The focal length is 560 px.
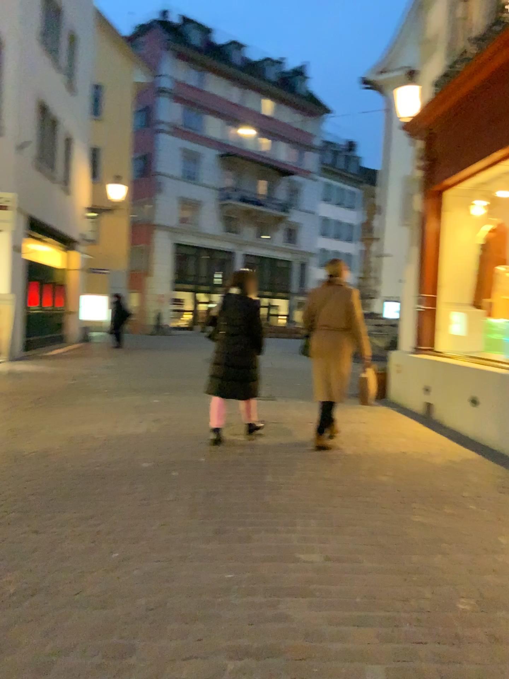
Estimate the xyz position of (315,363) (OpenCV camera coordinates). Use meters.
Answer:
(0.54, 0.27, 4.95)

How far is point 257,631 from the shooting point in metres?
2.12

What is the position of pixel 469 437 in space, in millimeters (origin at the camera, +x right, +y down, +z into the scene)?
(1889, 924, 4930)

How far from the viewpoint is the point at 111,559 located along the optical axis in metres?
2.71

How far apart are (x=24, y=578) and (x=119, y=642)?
0.71m

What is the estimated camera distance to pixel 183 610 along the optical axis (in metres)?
2.27

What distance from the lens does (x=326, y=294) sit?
16.3ft

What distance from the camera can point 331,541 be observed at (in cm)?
293

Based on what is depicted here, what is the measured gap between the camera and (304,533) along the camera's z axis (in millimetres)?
3039

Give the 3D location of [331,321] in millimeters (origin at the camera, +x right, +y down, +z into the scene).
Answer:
(679, -97, 4910)

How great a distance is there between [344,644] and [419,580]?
0.61 metres

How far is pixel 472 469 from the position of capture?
4234 mm

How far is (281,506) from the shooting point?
3.45 meters

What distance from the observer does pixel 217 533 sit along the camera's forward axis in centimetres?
304

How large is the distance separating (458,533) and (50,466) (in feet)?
9.47

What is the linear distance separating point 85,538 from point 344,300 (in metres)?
2.93

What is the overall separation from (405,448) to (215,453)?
165 centimetres
